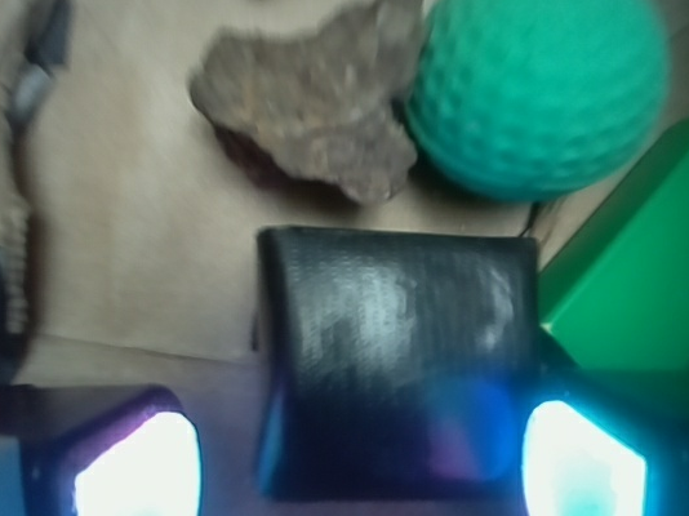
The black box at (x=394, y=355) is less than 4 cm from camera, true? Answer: no
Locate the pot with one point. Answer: There isn't a pot in this view.
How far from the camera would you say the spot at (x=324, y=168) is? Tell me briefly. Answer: About 6.2 cm from the camera.
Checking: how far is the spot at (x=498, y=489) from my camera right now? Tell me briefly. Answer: 6.5 cm.
